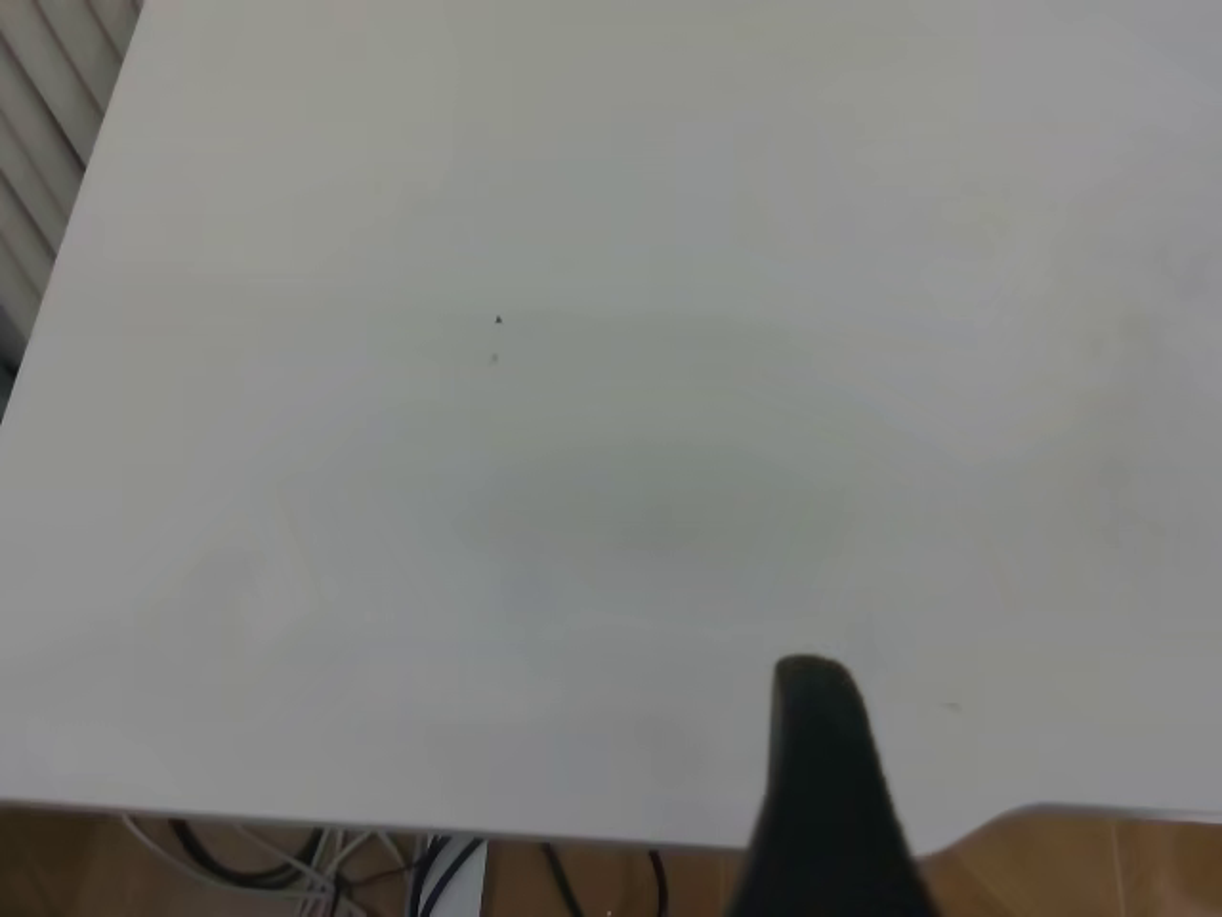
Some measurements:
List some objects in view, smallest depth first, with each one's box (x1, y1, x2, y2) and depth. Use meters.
white radiator: [0, 0, 143, 369], 0.682 m
black cable: [170, 820, 323, 890], 1.294 m

